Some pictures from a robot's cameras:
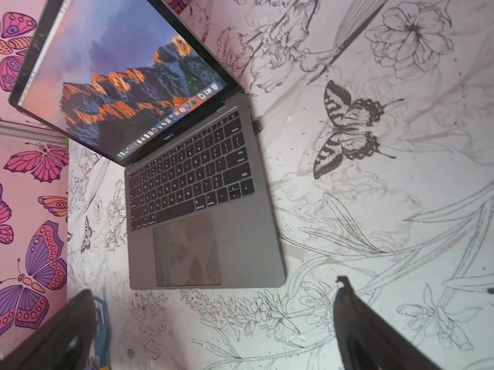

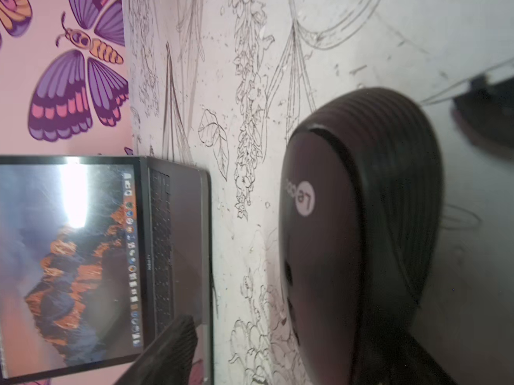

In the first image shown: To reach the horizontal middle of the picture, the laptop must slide right.
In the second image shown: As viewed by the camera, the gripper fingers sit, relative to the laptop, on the right.
